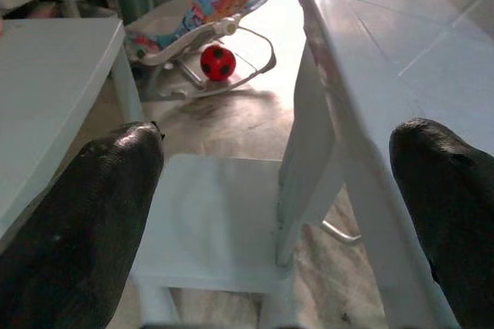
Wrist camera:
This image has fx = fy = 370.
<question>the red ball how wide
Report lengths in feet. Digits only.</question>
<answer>0.5</answer>
